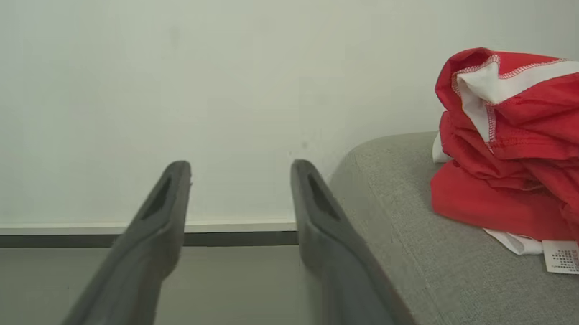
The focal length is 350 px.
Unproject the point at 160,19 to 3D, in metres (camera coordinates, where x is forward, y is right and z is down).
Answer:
(0.574, -0.220, -0.246)

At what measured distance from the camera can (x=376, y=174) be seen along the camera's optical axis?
469 millimetres

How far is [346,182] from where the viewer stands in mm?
517

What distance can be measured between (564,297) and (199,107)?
571 millimetres

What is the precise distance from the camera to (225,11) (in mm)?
577

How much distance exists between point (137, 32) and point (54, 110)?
0.772 ft

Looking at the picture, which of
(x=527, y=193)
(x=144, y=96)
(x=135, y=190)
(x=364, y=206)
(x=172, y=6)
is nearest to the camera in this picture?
(x=527, y=193)

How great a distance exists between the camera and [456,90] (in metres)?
0.352

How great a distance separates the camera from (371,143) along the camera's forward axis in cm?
54.9

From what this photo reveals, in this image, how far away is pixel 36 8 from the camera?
0.548 meters

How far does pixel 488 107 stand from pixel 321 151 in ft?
1.316

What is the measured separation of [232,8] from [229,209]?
0.407 meters

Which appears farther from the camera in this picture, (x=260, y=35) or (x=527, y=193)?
(x=260, y=35)

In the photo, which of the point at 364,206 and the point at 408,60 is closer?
the point at 364,206

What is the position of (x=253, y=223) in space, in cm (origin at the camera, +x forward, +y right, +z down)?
(76.5, -7.8, 13.5)

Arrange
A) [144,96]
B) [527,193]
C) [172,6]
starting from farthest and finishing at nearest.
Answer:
[144,96]
[172,6]
[527,193]

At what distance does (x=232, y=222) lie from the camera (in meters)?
0.764

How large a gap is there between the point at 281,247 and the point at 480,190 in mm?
527

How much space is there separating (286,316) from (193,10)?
22.60 inches

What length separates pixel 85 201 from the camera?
724mm

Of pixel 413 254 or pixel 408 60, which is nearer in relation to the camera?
pixel 413 254

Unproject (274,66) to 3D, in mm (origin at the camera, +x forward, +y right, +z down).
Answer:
(625, -26, -173)

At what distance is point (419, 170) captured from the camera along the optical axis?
1.469 feet
